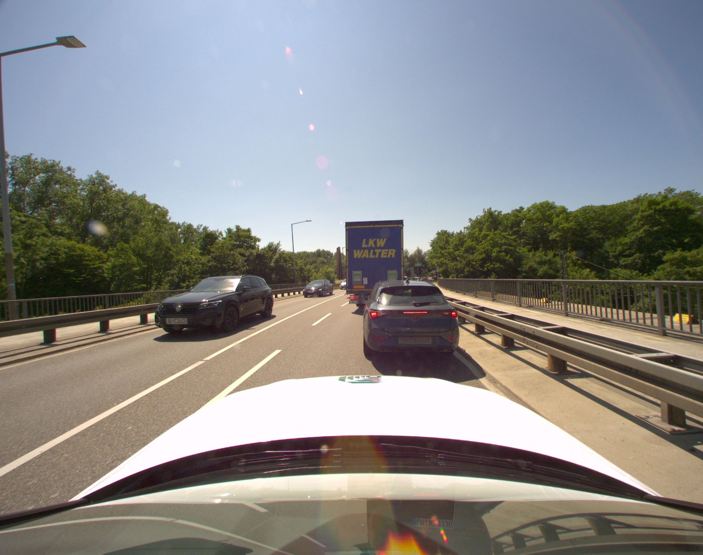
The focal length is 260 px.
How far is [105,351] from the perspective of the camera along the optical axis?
5.89 meters

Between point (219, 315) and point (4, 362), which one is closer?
point (4, 362)

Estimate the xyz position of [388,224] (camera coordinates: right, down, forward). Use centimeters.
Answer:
(142, -224, 1160)

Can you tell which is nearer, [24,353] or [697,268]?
[24,353]

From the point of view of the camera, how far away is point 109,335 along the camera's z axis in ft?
23.9

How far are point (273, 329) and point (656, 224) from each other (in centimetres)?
6926

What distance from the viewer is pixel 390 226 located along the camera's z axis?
11.6 metres

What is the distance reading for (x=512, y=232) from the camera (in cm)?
5989

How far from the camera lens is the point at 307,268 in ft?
155

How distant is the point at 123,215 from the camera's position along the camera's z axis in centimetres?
5539

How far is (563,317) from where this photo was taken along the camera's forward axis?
705 cm

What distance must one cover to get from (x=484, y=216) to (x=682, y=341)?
64.2 metres

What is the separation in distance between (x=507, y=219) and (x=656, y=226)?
23905mm

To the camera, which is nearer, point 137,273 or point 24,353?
point 24,353

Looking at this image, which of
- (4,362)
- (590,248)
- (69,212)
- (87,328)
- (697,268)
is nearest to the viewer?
(4,362)

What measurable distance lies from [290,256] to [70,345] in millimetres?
29689

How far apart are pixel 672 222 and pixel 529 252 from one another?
21564mm

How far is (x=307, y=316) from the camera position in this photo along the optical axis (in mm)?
10692

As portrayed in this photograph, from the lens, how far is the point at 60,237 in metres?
29.9

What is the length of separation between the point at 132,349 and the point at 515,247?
55.6 metres

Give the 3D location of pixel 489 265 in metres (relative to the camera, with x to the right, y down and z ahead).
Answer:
(20.92, -1.67, 41.27)

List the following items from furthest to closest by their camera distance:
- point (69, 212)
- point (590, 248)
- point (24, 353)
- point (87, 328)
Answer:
point (590, 248) > point (69, 212) > point (87, 328) > point (24, 353)

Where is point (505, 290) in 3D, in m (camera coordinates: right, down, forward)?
(6.03, 0.56, 10.59)
